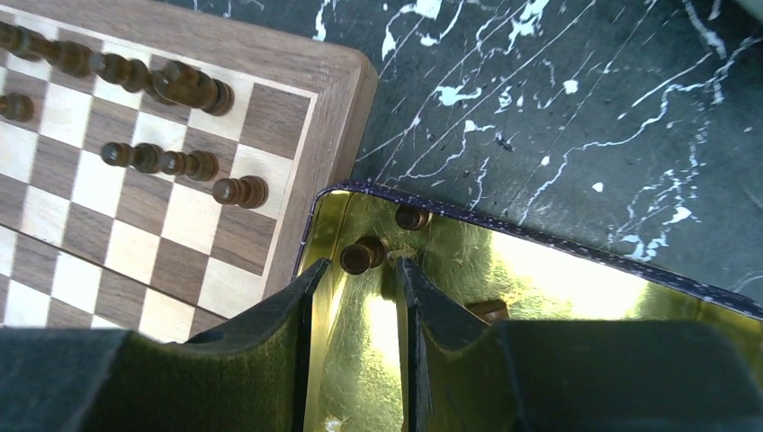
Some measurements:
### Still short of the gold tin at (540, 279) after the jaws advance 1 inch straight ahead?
no

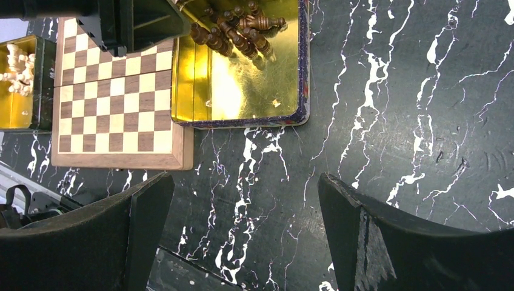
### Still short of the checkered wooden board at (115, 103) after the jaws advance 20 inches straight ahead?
no

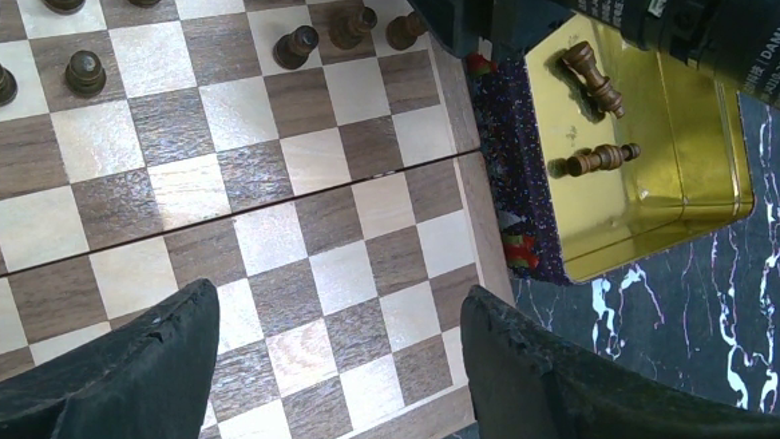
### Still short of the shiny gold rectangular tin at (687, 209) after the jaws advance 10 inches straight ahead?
no

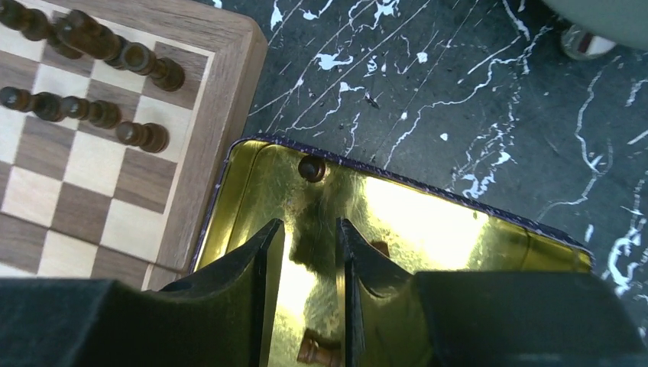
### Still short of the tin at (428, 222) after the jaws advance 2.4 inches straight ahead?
no

